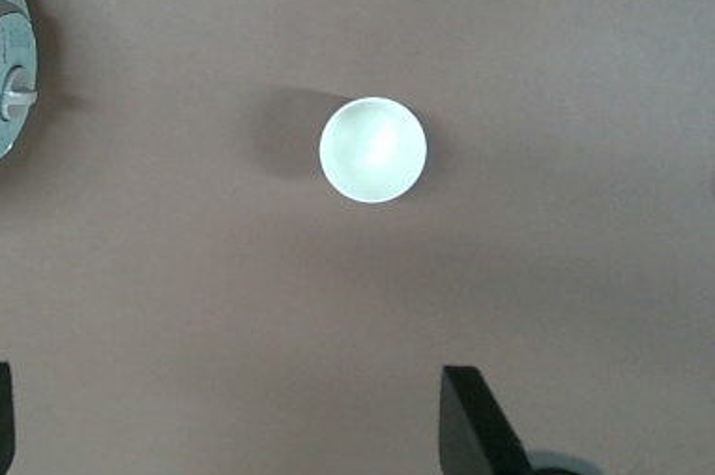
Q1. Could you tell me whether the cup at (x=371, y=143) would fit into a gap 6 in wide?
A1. Yes.

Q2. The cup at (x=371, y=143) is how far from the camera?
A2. Depth: 53.7 cm.

